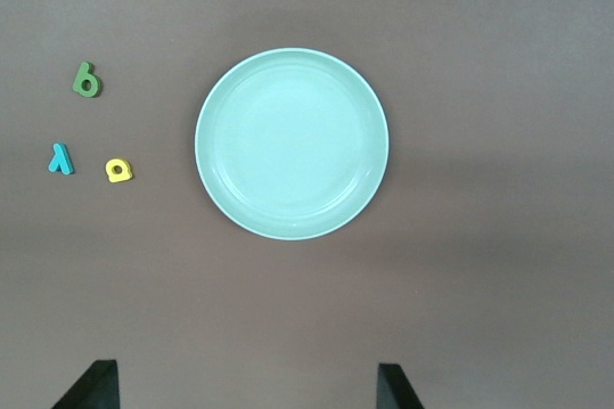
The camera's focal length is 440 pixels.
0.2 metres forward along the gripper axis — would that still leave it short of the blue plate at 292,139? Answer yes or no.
Yes

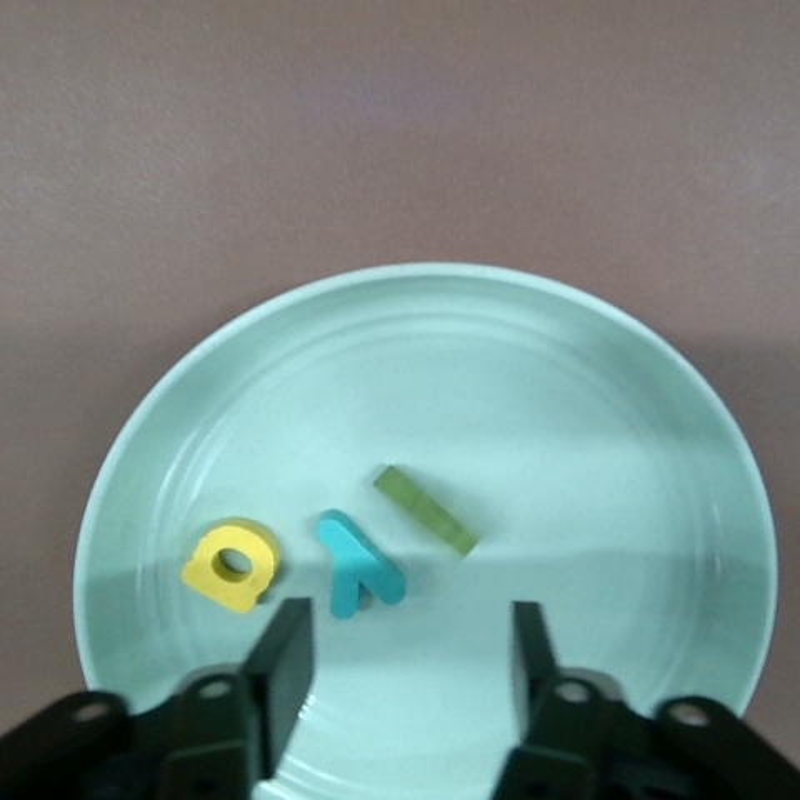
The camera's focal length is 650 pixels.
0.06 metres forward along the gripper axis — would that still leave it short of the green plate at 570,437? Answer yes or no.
No

